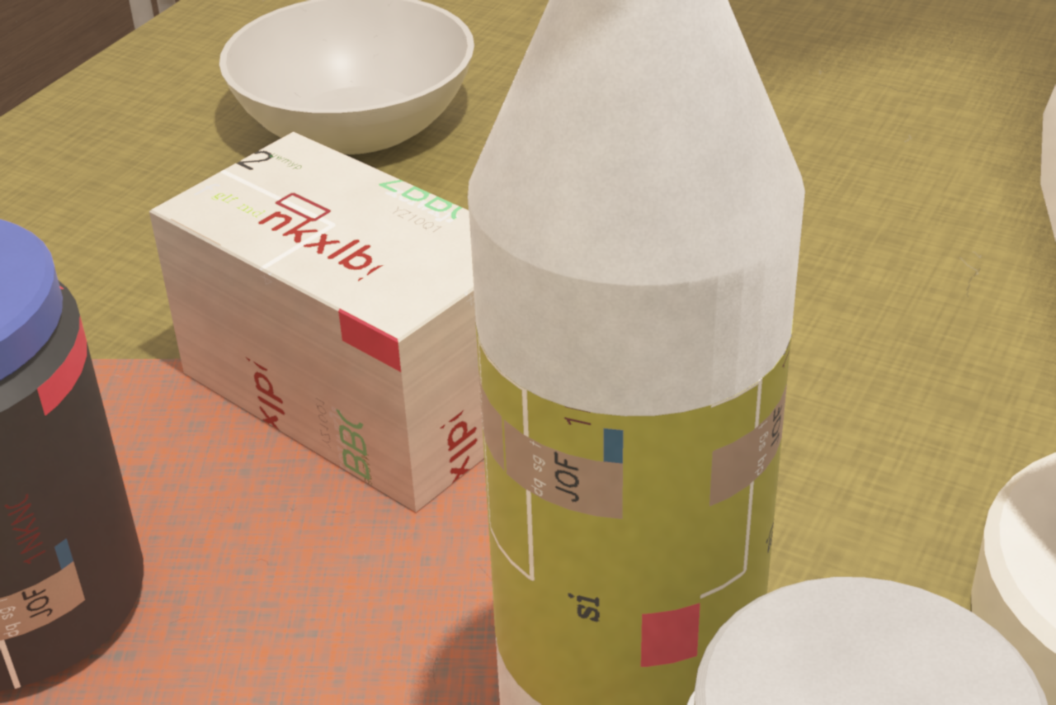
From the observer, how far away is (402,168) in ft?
2.355

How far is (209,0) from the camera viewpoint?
86.6cm

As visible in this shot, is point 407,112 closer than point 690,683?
No

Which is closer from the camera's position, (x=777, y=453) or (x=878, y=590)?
(x=878, y=590)

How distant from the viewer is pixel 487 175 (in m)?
0.339

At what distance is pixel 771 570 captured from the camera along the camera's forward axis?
1.675 ft

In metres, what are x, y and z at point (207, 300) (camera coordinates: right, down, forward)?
(-0.116, -0.019, 0.559)

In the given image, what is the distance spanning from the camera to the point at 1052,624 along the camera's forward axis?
0.443 m

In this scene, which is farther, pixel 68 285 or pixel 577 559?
pixel 68 285

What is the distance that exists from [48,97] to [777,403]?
1.749ft

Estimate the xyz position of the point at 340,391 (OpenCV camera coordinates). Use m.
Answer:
(-0.064, 0.013, 0.528)

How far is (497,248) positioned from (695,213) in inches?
1.75

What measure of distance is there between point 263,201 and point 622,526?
24.4cm

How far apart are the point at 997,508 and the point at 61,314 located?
29.0 cm

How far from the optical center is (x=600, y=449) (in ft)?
1.149

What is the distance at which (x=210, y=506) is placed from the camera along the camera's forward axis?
0.542 meters

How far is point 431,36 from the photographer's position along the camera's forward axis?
2.496 feet
